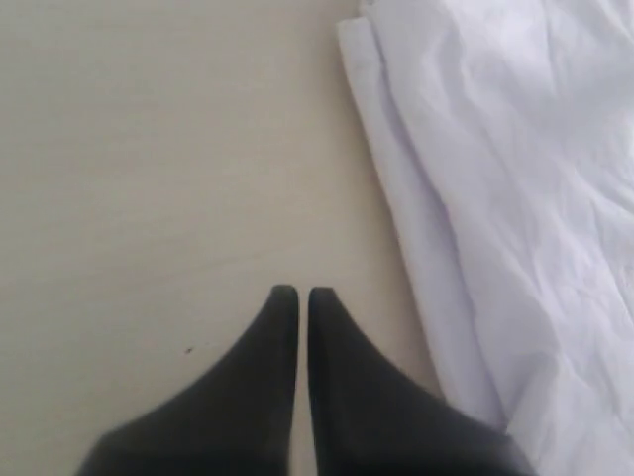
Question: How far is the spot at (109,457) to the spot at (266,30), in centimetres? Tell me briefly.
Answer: Approximately 17.6 cm.

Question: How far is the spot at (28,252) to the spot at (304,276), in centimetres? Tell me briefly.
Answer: Approximately 9.3 cm.

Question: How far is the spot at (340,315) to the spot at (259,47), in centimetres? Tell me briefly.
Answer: Approximately 13.2 cm.

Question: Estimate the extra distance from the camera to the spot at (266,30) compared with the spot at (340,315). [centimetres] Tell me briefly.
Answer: About 9.9 cm further away.

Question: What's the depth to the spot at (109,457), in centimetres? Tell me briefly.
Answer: About 5.0 cm from the camera.

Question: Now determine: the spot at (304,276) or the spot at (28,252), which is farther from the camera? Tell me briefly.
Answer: The spot at (304,276) sits farther back.

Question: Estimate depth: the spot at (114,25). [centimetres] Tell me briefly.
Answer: Roughly 16.4 cm.

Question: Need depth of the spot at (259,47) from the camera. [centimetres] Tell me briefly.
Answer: Maybe 19.3 cm.

